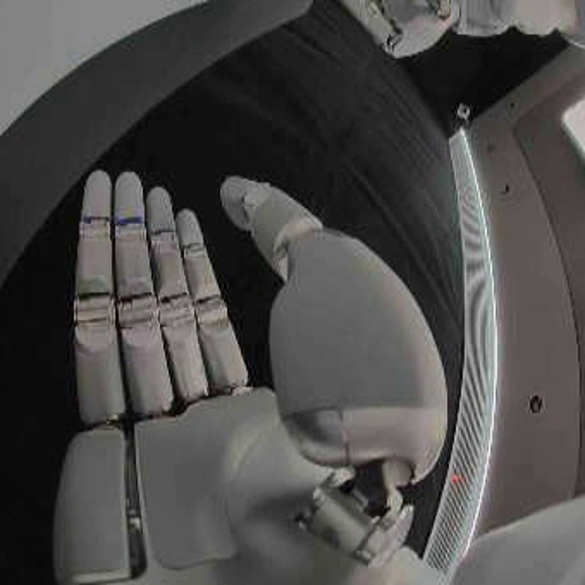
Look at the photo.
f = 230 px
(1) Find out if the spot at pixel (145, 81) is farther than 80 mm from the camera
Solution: yes
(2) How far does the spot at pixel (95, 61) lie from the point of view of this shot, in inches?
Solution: 3.8 in
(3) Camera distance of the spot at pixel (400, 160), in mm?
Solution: 1274 mm
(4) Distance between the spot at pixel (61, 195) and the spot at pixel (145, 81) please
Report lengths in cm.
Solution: 14.5 cm
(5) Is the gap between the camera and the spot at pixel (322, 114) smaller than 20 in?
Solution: no
